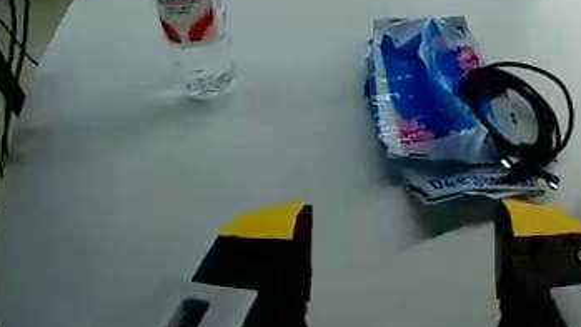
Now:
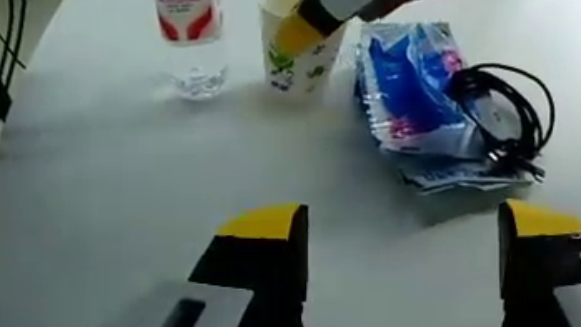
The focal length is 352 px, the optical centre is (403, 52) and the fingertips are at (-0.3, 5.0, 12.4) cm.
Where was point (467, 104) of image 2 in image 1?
[481, 106]
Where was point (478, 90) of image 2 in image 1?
[494, 90]
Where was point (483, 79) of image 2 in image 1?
[500, 78]
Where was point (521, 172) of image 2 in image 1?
[535, 179]
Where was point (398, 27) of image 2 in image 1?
[411, 23]
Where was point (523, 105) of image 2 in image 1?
[541, 106]
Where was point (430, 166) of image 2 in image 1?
[438, 172]
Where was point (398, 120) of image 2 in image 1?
[407, 124]
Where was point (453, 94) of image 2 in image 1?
[466, 95]
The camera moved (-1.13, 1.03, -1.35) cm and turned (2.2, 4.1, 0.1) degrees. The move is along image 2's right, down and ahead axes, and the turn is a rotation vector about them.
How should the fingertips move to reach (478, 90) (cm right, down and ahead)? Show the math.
Same point in image 1: (494, 90)
Lens distortion: small
With the camera's turn undone = (494, 90) rotated by (-2.2, -4.1, -0.1) degrees = (468, 103)
Disparity in y = 103 - 90 = 13 px
Pixels from centre = 103 - 52 = 51 px
Depth = (focal length × move down - pixels from centre × move ahead) / disparity = (352 × 1.03 - 51 × (-1.35)) / 13 = (362.56 - (-68.85)) / 13 = 431.41 / 13 = 33.2 cm
Right of the camera ≈ 7.2 cm
Down from the camera ≈ 3.7 cm
From the fingertips = (right, down, depth) - fingertips = (7.2, 3.7, 33.2) - (-0.3, 5.0, 12.4) = (7.5, -1.3, 20.8) cm
If I closed now, would that point be between the fingertips? no
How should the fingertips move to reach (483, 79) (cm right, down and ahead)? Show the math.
Same point in image 1: (500, 78)
Lens distortion: small
With the camera's turn undone = (500, 78) rotated by (-2.2, -4.1, -0.1) degrees = (474, 91)
Disparity in y = 91 - 79 = 12 px
Pixels from centre = 91 - 52 = 39 px
Depth = (focal length × move down - pixels from centre × move ahead) / disparity = (352 × 1.03 - 39 × (-1.35)) / 12 = (362.56 - (-52.65)) / 12 = 415.21 / 12 = 34.6 cm
Right of the camera ≈ 8.1 cm
Down from the camera ≈ 2.7 cm
From the fingertips = (right, down, depth) - fingertips = (8.1, 2.7, 34.6) - (-0.3, 5.0, 12.4) = (8.4, -2.3, 22.2) cm
If I closed now, would that point be between the fingertips? no
